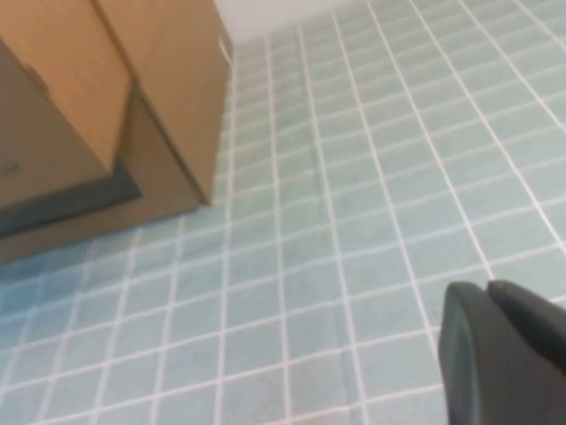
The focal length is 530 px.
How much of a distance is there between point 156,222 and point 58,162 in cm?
19.8

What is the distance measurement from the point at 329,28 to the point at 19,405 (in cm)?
56.1

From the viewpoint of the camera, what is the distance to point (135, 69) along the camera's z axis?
0.42 m

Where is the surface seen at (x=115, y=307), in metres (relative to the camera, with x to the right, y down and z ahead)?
(-0.138, 0.077, 0.462)

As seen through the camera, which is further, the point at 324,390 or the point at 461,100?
the point at 461,100

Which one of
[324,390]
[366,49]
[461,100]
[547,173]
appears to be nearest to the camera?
[324,390]

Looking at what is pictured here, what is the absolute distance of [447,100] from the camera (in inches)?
20.02

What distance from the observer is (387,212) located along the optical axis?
1.408ft

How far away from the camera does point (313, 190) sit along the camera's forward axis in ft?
1.58

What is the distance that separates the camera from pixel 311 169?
505 mm

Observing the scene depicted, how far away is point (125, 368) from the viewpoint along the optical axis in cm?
40.9

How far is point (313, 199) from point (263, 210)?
48 millimetres

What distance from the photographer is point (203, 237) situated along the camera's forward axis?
0.49 metres

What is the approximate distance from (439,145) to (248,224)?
0.18 metres

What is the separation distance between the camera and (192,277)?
45.6 centimetres

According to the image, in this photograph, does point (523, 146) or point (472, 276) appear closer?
point (472, 276)

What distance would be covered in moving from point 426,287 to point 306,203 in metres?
0.14

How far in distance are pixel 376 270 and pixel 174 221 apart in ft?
0.72

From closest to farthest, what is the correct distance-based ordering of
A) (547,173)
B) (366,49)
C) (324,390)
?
(324,390) → (547,173) → (366,49)

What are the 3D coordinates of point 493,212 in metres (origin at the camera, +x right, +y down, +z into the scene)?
(0.158, -0.004, 0.392)

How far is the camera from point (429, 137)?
478 millimetres

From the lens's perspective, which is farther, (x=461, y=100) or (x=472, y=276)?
(x=461, y=100)

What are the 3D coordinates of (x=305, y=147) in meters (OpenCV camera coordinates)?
(0.030, -0.071, 0.536)
